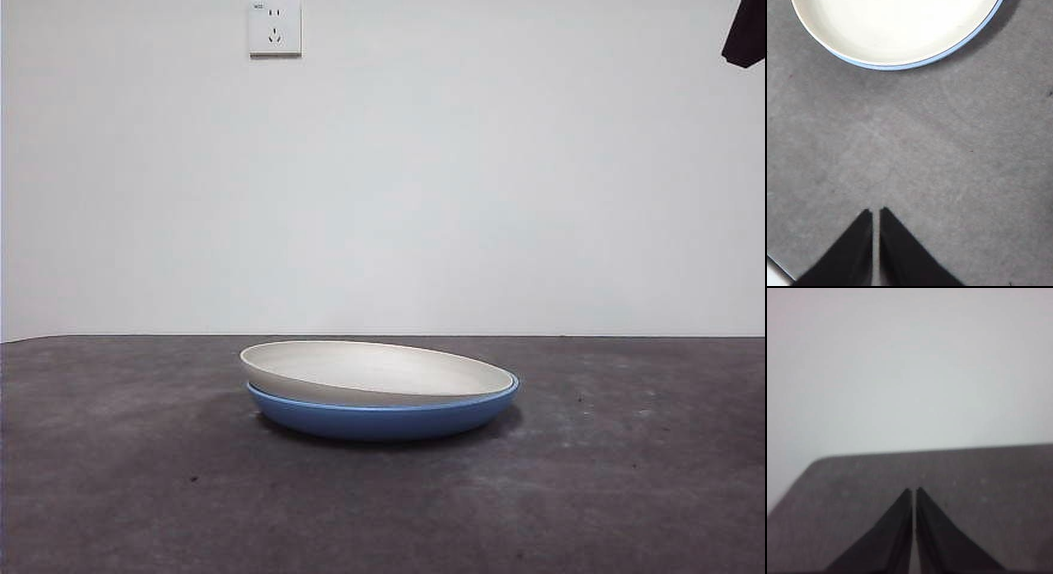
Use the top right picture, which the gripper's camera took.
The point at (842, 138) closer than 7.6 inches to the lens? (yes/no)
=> no
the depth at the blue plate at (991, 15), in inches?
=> 12.4
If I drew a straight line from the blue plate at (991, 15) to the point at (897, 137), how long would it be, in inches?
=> 5.1
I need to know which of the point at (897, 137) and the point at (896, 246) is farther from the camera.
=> point at (897, 137)
